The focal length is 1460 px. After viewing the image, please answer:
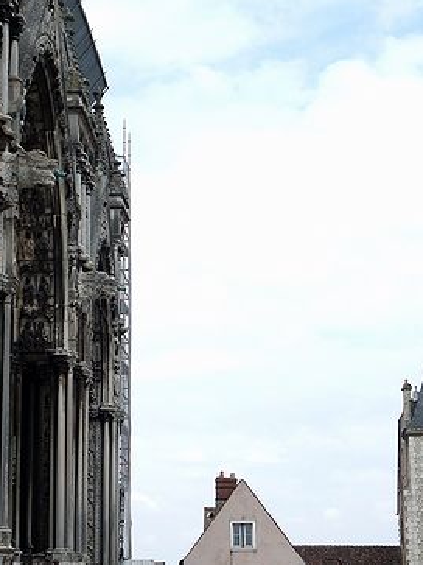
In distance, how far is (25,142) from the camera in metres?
27.1

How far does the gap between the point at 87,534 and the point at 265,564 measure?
25.7 metres

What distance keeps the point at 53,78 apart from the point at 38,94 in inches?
17.4

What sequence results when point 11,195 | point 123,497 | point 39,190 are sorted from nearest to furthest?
point 11,195, point 39,190, point 123,497

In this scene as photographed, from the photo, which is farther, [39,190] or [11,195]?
[39,190]

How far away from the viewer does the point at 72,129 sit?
29.4 m

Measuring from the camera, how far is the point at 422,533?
64318 mm

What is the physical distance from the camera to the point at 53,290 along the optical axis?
27938 mm

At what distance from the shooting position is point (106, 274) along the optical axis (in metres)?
32.6

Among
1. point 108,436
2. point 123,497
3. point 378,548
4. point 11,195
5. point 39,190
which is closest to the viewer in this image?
point 11,195

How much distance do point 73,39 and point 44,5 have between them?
28.6 ft

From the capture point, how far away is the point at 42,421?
28019 millimetres

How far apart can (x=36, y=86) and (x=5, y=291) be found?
5722 millimetres

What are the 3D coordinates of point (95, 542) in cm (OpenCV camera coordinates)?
(-266, 597, 3356)

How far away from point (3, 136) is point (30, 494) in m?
8.65

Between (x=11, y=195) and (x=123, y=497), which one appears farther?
(x=123, y=497)

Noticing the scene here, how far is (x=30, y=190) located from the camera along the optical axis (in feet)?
89.6

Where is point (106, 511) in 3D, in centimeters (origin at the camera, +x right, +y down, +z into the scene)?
(-246, 536, 3421)

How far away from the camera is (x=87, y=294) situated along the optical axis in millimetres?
29737

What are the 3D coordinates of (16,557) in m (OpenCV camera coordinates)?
(-3.27, 4.61, 24.41)

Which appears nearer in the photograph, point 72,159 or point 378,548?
point 72,159

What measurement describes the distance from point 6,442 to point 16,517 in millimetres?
5624

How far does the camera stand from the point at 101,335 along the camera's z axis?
34.8 metres
